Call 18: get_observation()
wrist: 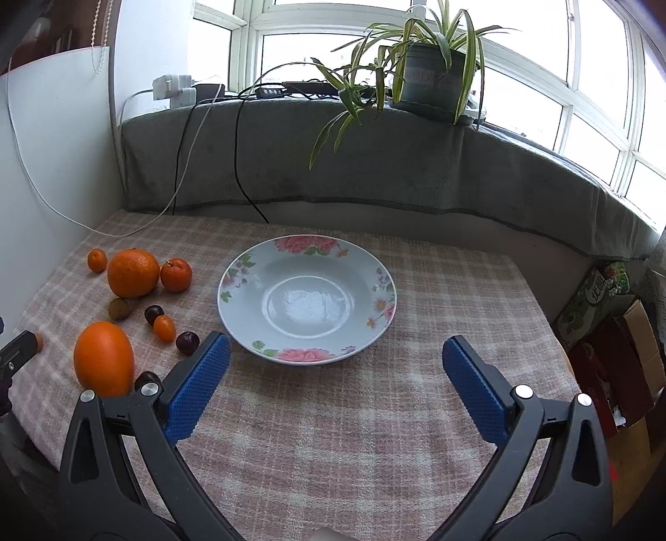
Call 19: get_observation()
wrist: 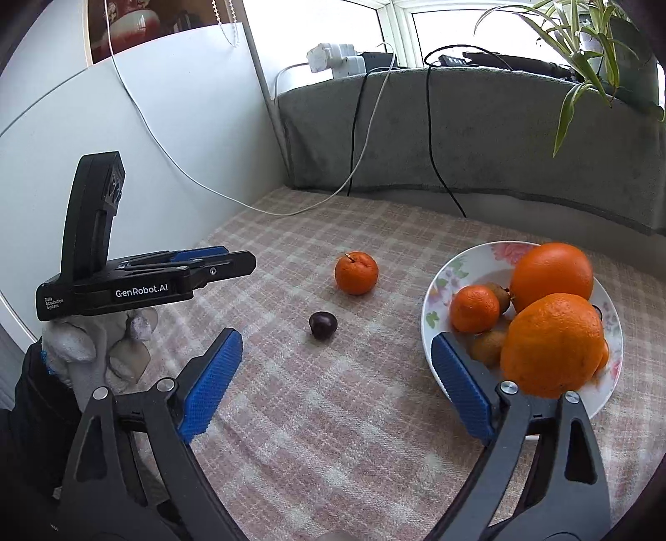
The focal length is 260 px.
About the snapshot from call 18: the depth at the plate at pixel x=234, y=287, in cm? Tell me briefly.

Depth: 24.8 cm.

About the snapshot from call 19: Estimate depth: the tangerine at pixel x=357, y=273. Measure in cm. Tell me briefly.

It's 23.1 cm away.

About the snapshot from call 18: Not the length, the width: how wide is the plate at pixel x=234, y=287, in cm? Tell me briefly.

17.5 cm or so.

